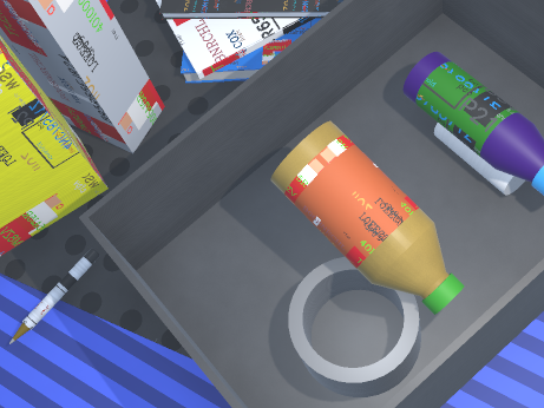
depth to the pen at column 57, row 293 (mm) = 769
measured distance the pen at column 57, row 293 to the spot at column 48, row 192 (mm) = 88
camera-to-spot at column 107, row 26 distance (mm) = 708
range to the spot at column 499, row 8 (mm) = 738
